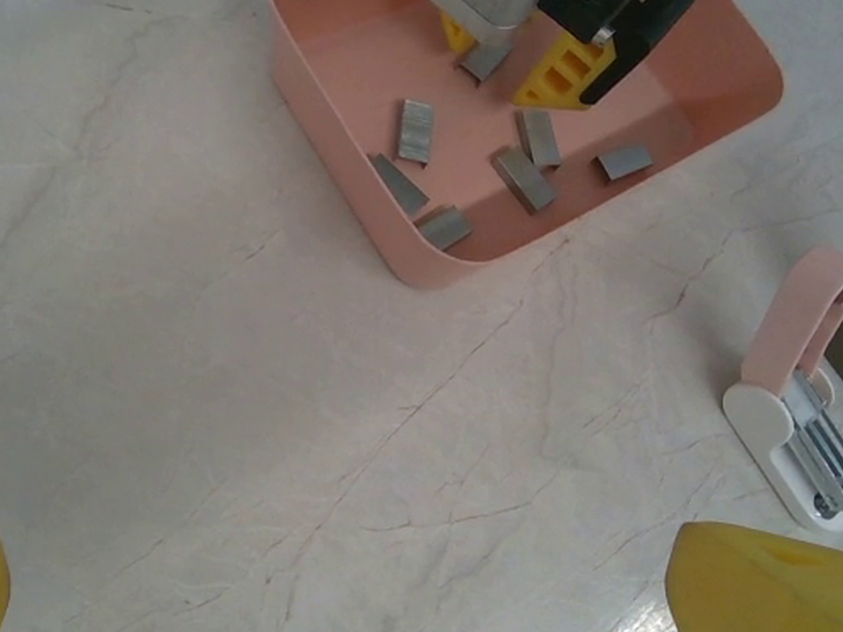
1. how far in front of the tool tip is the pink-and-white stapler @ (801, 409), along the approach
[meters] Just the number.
0.132
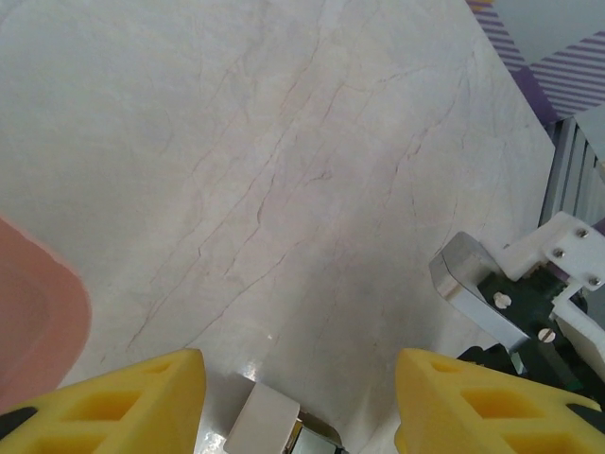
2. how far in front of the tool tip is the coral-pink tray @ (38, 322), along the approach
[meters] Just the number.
0.036
